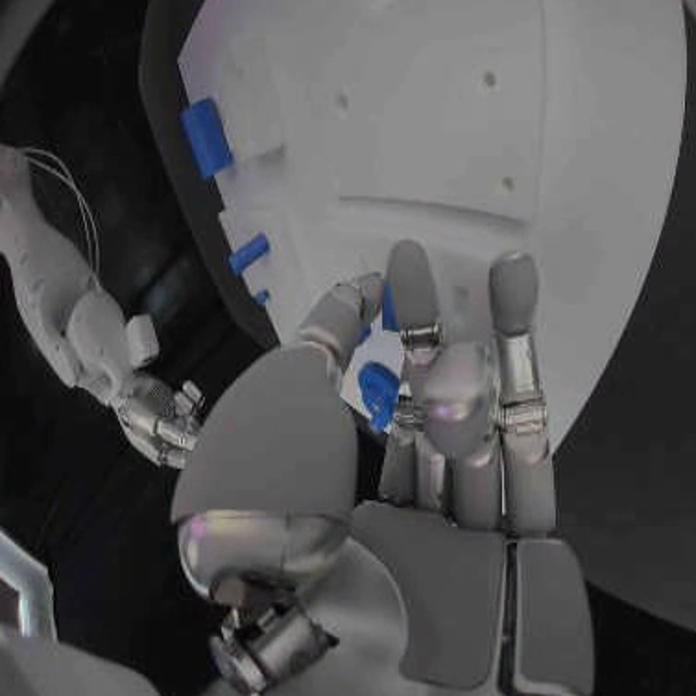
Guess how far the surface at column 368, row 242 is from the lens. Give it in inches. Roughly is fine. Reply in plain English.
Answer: Looking through the camera, the surface at column 368, row 242 is about 5 in away.
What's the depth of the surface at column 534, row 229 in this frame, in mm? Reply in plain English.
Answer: From where the picture was taken, the surface at column 534, row 229 is about 78 mm away.
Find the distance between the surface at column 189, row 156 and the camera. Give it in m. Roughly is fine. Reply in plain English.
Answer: The distance between the lens and the surface at column 189, row 156 is 0.25 m.
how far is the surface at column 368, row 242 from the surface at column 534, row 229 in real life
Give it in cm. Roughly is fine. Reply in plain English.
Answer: Measured in 3D, the distance from the surface at column 534, row 229 to the surface at column 368, row 242 is 8 cm.
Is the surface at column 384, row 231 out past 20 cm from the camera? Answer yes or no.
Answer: No
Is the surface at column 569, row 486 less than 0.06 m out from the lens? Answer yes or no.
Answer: No
